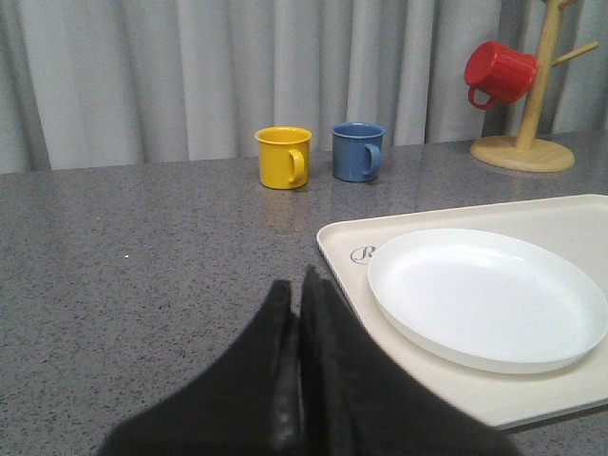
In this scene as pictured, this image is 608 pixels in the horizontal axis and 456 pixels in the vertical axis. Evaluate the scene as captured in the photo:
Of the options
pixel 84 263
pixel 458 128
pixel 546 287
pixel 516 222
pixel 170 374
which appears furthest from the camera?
pixel 458 128

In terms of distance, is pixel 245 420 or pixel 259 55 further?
pixel 259 55

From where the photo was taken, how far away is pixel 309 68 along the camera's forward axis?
73.3 centimetres

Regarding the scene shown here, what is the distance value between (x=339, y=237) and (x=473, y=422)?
1.438ft

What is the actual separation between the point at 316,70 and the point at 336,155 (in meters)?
0.163

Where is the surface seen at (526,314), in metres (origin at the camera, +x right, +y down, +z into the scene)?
(0.177, 0.086, 0.374)

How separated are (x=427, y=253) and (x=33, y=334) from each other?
0.347 metres

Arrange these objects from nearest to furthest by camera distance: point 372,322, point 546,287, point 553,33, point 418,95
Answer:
point 372,322 → point 546,287 → point 553,33 → point 418,95

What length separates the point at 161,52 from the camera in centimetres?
68.2

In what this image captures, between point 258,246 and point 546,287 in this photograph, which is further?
point 258,246

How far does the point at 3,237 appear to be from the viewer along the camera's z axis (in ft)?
1.657

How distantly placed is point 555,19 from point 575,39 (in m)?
0.189

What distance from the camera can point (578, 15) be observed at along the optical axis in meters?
0.795

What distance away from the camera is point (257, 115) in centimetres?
75.3

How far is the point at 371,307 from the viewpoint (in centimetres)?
38.7

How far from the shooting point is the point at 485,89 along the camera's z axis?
68.0 cm

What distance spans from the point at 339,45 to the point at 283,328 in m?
0.705

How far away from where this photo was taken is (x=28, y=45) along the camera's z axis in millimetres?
625

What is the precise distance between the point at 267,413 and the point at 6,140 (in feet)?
2.453

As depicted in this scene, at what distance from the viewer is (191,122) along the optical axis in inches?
28.19

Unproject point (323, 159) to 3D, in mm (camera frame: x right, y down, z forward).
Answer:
(30, -77, 752)

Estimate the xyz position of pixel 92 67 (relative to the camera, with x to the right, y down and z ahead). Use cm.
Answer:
(-29.6, -19.4, 65.6)

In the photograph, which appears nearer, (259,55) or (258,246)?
(258,246)
